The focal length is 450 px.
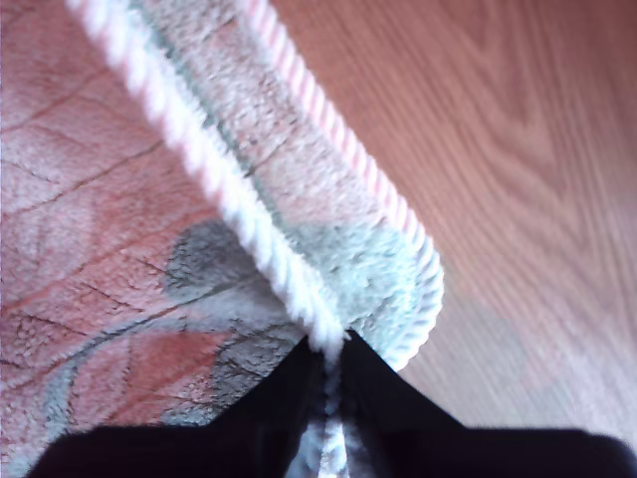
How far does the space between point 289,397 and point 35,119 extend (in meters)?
0.106

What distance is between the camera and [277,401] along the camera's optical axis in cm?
8.6

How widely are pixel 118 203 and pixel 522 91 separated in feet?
0.517

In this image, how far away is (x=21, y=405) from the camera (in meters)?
0.129

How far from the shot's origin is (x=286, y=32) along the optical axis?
0.155 metres

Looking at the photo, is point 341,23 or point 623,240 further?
point 623,240

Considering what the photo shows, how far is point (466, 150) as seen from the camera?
0.582 ft

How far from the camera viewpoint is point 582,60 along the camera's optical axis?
0.192 meters

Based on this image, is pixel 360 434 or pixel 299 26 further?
pixel 299 26

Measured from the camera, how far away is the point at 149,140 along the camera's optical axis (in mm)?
132

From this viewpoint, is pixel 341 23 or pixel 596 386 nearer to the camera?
pixel 341 23

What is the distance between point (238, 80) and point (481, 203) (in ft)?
0.339

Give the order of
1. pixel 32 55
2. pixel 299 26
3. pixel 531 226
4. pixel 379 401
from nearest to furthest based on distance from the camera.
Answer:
pixel 379 401 → pixel 32 55 → pixel 299 26 → pixel 531 226

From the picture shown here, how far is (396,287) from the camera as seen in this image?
6.36 inches

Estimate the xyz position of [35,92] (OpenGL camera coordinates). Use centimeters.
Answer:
(-8.1, 4.2, -12.6)

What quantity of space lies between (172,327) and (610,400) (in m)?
0.189

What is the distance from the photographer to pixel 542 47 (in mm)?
187

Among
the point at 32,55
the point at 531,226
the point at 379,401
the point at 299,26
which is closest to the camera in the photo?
the point at 379,401

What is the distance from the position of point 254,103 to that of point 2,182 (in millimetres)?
75

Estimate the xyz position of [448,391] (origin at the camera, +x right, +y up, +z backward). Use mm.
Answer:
(48, -59, -177)

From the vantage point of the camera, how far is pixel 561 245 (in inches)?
7.52

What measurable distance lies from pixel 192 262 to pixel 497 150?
0.125 meters

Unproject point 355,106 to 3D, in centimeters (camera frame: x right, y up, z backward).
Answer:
(1.1, 4.9, -16.4)
